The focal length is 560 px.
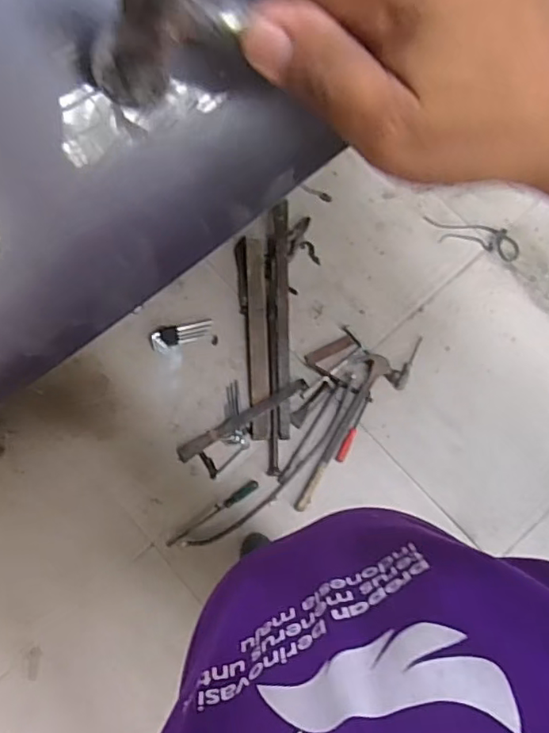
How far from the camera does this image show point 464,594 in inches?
10.89

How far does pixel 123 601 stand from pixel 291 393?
662 millimetres

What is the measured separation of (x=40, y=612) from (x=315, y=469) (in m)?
0.758

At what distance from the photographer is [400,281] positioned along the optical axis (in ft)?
4.962

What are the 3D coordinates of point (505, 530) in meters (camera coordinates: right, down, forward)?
(0.553, 0.398, 1.309)

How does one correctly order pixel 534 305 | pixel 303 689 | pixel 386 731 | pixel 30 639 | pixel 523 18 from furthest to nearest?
1. pixel 534 305
2. pixel 30 639
3. pixel 303 689
4. pixel 386 731
5. pixel 523 18

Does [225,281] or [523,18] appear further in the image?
[225,281]

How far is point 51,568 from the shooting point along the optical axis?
1343 millimetres

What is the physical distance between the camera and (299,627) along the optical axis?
35.3 cm

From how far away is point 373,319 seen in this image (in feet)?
4.871

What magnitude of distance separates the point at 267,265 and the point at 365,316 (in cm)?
28.8

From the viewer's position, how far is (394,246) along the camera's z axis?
1538mm

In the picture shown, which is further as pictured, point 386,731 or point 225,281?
point 225,281

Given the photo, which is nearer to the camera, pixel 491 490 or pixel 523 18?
pixel 523 18

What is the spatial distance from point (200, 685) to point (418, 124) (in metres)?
0.332

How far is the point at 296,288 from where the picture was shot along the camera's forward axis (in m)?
1.510

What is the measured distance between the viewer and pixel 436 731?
0.215 m

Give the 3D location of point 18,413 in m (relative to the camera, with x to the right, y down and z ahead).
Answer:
(-0.659, 0.128, 1.443)

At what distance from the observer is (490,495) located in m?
1.341

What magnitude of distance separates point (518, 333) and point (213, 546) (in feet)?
3.086

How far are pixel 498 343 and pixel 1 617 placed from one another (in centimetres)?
140.1

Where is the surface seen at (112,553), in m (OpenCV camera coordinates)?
(-0.403, 0.471, 1.356)

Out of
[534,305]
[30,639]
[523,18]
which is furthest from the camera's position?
[534,305]
